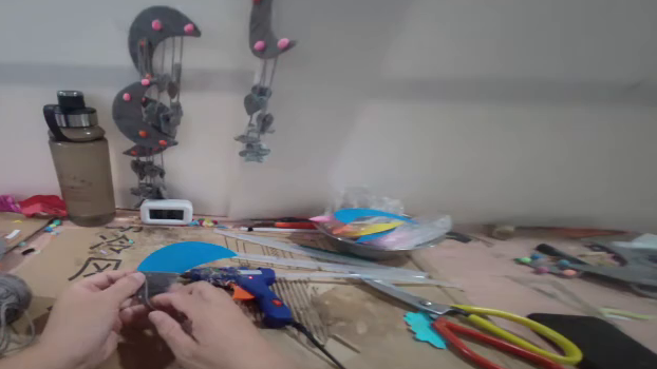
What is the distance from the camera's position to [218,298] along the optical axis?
250mm

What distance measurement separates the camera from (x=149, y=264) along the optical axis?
0.27 meters

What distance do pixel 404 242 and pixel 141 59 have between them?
1.461ft

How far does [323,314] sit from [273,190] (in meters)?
0.28

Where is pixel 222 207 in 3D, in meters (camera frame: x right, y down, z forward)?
(-0.167, 0.044, 0.568)

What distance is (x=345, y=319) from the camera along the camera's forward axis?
14.61 inches

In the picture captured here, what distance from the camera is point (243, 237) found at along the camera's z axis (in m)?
0.51

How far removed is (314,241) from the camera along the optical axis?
0.55 metres

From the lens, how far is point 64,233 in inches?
15.75

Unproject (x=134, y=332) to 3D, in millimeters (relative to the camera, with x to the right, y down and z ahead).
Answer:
(-161, 175, 243)

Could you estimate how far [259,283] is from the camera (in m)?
0.36

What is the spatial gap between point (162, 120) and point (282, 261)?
29.5cm

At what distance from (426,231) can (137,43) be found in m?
0.48

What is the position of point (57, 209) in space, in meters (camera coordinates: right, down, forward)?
(-0.425, 0.034, 0.448)

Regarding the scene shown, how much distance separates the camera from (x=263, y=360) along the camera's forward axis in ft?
0.68

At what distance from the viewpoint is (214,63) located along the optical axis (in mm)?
463

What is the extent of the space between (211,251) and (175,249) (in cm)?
3.5
